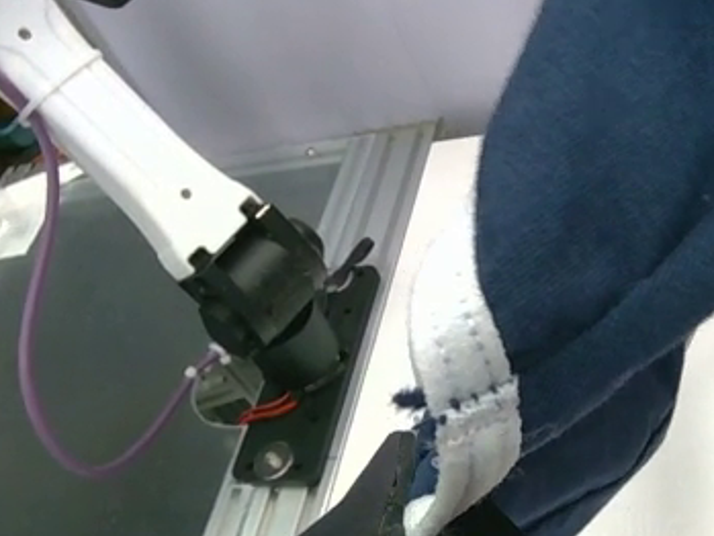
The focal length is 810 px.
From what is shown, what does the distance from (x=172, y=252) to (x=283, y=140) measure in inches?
14.65

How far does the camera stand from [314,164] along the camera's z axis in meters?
0.816

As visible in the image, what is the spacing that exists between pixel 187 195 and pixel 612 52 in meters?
0.439

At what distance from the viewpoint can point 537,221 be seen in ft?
0.291

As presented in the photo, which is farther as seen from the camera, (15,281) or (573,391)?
(15,281)

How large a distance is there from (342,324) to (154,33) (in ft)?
1.152

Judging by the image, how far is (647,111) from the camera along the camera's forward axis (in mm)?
92

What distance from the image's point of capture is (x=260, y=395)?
24.11 inches

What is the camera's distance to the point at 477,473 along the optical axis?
3.54 inches

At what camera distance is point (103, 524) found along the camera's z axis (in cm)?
60.3

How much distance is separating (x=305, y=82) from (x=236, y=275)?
1.099 feet

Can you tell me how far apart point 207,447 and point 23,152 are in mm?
1776

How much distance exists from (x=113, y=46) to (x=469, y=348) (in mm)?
804

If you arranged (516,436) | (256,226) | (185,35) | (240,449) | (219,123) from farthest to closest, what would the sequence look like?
(219,123)
(185,35)
(240,449)
(256,226)
(516,436)

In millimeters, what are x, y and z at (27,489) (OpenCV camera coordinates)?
(-259, 177, 659)

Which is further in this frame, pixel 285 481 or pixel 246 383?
pixel 246 383

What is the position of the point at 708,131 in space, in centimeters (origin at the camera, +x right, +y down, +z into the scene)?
(4.2, -1.6, 9.5)

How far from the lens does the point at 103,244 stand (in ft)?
2.836

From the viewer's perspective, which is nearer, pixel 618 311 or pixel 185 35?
pixel 618 311

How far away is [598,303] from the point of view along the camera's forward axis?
93 mm

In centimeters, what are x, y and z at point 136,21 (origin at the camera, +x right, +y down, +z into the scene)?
(-20.0, -22.4, 79.2)

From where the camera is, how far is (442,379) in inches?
3.44

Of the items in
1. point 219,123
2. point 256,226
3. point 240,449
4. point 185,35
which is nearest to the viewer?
point 256,226
